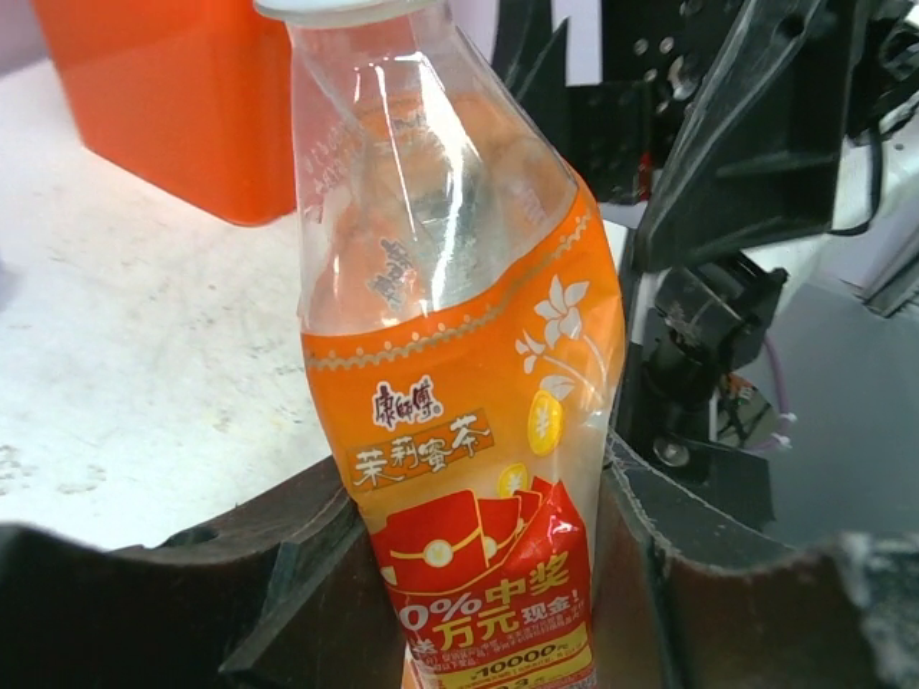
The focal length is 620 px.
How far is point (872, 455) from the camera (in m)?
0.579
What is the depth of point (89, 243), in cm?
53.0
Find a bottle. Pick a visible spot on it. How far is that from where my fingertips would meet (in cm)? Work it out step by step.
Where the fingertips would meet: at (497, 422), depth ≈ 14.9 cm
Bottle: at (461, 315), depth ≈ 9.2 cm
Forward = object depth − fingertip depth = 9.2 − 14.9 = -5.7 cm
Right of the fingertips ≈ -0.3 cm
Down from the fingertips ≈ -2.2 cm
Straight-line distance = √(forward² + right² + down²) = √((-5.7)² + (-0.3)² + (-2.2)²) = 6.1 cm
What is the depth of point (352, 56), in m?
0.090
